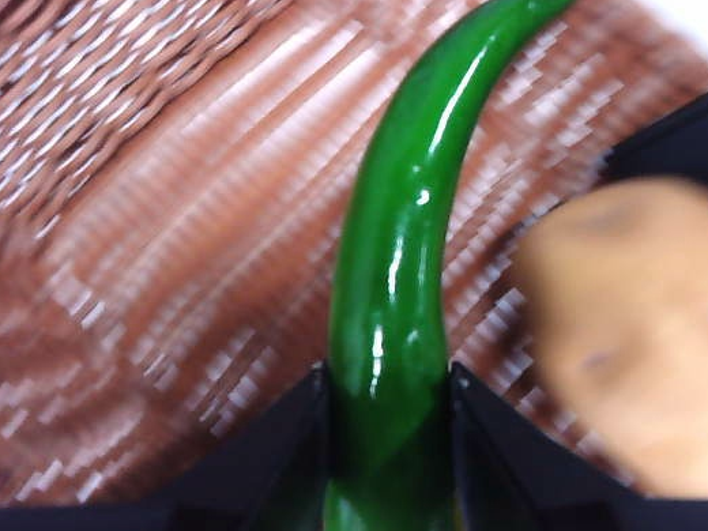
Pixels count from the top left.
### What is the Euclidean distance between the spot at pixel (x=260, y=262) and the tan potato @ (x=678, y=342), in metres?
0.126 meters.

